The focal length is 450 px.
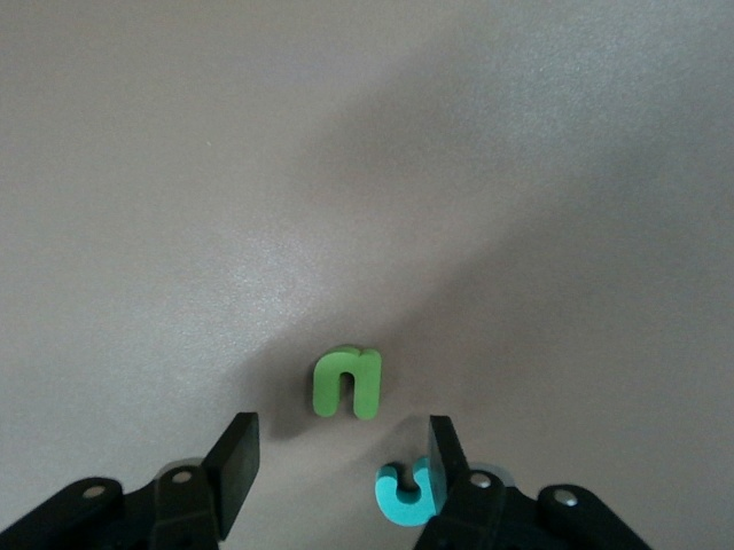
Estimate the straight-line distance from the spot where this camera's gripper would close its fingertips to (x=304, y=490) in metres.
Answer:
0.025

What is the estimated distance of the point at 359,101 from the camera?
0.154 metres

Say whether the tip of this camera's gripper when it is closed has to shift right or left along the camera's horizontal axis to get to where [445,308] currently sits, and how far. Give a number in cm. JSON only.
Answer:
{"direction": "right", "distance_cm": 3.7}

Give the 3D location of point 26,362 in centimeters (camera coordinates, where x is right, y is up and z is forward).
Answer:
(-13.2, -3.2, 16.9)

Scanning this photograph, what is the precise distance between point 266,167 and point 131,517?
0.112m

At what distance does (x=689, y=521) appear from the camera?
16.6cm

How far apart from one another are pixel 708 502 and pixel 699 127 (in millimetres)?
137

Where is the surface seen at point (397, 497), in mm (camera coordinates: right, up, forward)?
(10, -80, 162)

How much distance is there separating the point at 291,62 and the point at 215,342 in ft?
0.341

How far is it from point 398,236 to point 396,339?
0.038 metres

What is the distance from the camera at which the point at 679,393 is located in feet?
0.528

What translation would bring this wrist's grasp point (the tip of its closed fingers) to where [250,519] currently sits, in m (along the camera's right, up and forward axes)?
(-0.037, -0.032, 0.009)

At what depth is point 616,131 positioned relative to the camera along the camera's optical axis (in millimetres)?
152

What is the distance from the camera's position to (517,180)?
0.155 m

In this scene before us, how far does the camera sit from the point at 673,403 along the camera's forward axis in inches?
6.36

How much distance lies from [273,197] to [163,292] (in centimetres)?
5.4

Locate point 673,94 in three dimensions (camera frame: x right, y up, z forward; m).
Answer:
(0.103, 0.063, 0.150)

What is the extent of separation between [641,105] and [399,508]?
6.52 inches

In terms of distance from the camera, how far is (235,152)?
15.7 cm

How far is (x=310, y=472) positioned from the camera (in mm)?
170

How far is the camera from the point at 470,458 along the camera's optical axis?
6.56 inches

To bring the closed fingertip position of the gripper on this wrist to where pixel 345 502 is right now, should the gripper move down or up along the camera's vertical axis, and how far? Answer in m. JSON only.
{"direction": "down", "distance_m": 0.024}
